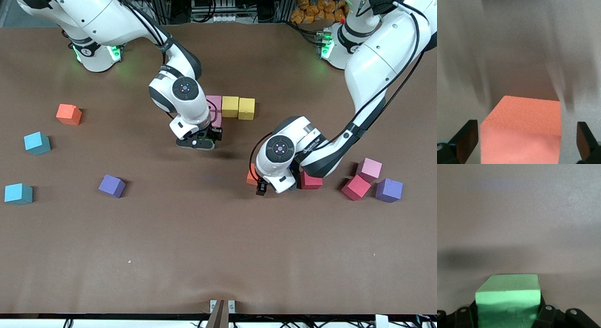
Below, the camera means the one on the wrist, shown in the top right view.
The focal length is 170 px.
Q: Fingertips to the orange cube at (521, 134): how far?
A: ~4.6 centimeters
